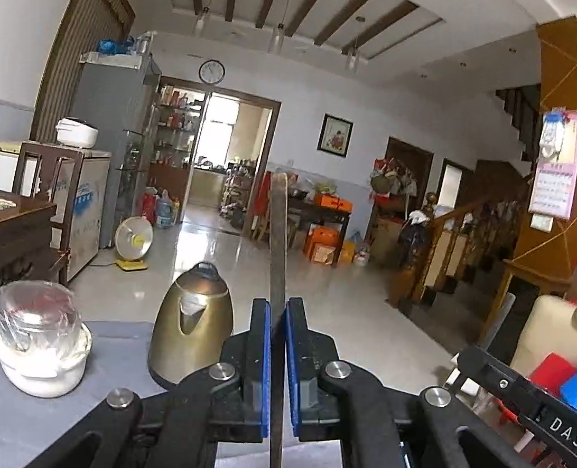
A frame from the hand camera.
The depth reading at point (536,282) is 1.6 m.
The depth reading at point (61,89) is 2.0 m.
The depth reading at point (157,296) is 2.1 m.
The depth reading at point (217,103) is 4.4 m.
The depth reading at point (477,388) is 1.5 m.
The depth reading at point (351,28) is 3.0 m.
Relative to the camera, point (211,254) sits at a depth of 3.4 m.
